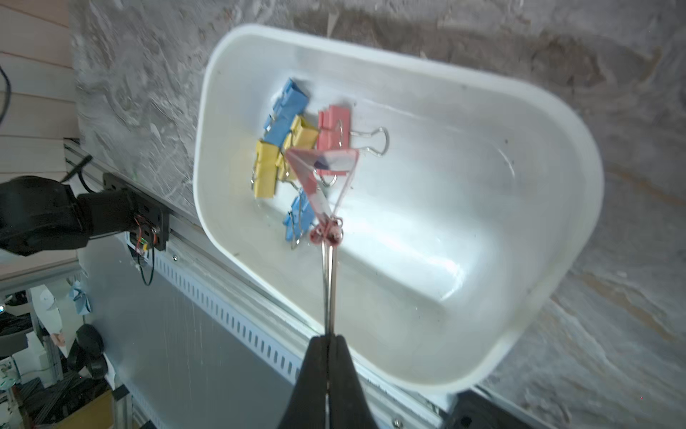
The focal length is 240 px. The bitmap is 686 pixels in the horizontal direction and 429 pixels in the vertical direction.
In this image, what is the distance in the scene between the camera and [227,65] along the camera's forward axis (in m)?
0.19

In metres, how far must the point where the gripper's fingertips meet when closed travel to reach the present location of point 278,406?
0.29

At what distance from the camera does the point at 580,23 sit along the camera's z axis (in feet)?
0.43

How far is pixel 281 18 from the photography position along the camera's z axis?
0.22m

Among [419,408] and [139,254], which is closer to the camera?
[419,408]

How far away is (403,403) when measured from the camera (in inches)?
8.61

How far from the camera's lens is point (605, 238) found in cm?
13.9

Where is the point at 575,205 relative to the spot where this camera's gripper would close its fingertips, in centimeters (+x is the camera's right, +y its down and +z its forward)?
(10.1, -5.3, 0.3)

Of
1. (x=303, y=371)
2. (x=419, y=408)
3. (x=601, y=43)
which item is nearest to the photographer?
(x=303, y=371)

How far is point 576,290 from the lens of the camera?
14.9cm

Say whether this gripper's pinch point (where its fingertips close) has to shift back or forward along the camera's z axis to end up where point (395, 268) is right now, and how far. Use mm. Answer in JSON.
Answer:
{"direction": "forward", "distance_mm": 108}

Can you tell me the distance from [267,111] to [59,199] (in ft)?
0.97

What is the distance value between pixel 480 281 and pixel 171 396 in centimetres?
59.9

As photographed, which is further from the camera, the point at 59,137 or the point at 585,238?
the point at 59,137

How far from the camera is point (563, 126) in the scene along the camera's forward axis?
93 mm

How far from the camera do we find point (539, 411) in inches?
6.64

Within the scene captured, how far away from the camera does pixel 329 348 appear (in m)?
0.09

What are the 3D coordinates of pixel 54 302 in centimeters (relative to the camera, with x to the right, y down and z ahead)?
(-72.5, 22.5, 63.1)

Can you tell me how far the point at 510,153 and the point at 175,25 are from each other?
0.38m

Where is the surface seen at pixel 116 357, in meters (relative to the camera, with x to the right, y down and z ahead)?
(-0.534, 0.342, 0.603)

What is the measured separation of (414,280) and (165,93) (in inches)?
14.92

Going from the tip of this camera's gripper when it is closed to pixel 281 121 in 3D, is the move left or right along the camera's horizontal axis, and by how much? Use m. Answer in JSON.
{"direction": "left", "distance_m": 0.044}

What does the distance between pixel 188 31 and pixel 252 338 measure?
1.189 feet

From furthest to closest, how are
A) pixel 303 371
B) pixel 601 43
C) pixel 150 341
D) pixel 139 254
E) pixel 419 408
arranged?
1. pixel 150 341
2. pixel 139 254
3. pixel 419 408
4. pixel 601 43
5. pixel 303 371

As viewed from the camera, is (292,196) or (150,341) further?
(150,341)

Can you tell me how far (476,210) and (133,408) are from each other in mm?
869

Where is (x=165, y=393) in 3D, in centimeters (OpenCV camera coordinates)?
(-33.0, 34.4, 48.5)
